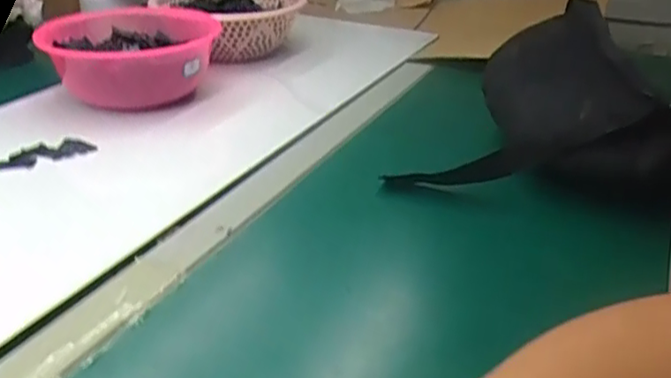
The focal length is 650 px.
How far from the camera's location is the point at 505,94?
0.575 m

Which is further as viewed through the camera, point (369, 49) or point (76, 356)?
point (369, 49)

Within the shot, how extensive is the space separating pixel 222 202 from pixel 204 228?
0.034 m

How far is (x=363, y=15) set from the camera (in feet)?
3.646

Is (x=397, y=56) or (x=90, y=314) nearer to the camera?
(x=90, y=314)

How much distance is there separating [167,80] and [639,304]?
19.92 inches

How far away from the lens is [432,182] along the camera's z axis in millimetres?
544

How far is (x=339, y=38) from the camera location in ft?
3.584

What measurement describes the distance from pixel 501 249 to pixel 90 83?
1.407ft

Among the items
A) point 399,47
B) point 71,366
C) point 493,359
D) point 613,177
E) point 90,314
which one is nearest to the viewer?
point 71,366

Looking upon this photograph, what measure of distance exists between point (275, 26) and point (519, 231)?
1.373 ft

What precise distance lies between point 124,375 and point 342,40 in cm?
82.8

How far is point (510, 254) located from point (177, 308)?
0.304 metres

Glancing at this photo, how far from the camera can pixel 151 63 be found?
0.646 meters

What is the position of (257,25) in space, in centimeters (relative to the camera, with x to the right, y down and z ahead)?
(-9.6, -20.2, 79.2)

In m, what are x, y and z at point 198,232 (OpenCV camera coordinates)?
(-0.104, 0.033, 0.491)

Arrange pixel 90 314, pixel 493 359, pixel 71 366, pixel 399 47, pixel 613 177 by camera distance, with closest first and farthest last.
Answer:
1. pixel 71 366
2. pixel 90 314
3. pixel 613 177
4. pixel 493 359
5. pixel 399 47

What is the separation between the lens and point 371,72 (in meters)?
1.141

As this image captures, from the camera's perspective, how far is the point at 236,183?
545 mm

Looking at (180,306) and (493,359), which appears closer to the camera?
(180,306)

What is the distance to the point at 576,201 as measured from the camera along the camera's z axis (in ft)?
1.744

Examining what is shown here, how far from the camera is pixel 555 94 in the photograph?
21.29 inches

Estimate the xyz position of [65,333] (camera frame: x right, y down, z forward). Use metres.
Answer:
(-0.163, 0.087, 0.396)
